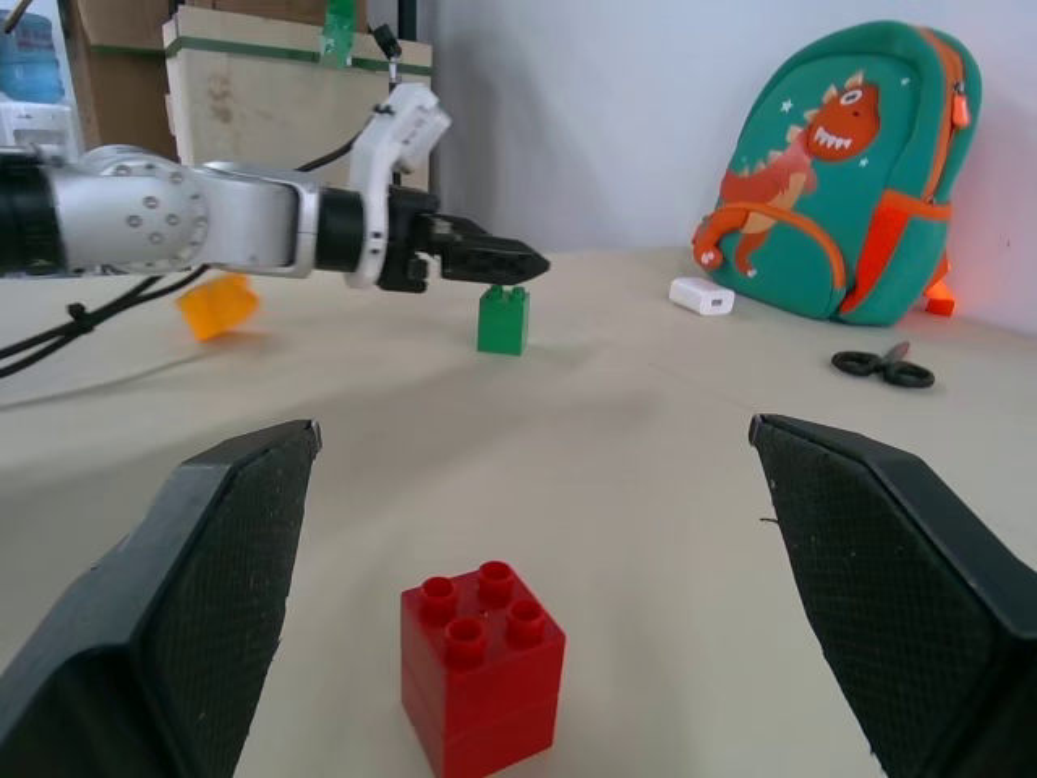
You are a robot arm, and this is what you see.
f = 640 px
The photo places the yellow-orange cube seen at (216, 305) at a depth of 42 centimetres.
The photo places the red cube seen at (482, 663) at a depth of 14 centimetres.
From the image, the width of the yellow-orange cube seen at (216, 305) is estimated at 5 centimetres.
